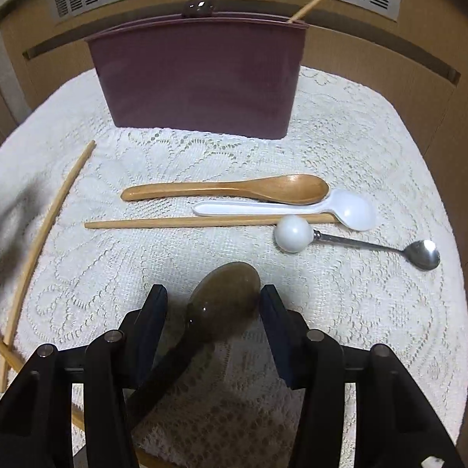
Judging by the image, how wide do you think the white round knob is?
approx. 2.2 centimeters
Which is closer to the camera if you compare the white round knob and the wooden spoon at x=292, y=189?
the white round knob
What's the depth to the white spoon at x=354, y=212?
approx. 14.0 centimeters
